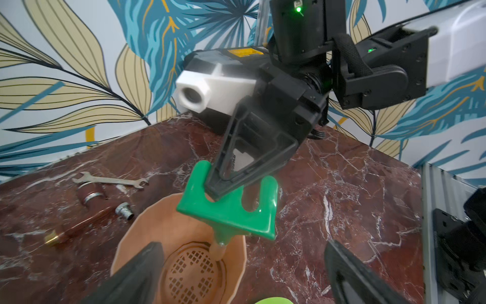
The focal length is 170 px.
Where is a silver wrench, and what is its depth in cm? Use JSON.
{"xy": [107, 181], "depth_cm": 36.6}
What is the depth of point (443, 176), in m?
0.53
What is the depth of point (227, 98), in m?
0.18
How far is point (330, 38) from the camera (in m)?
0.17
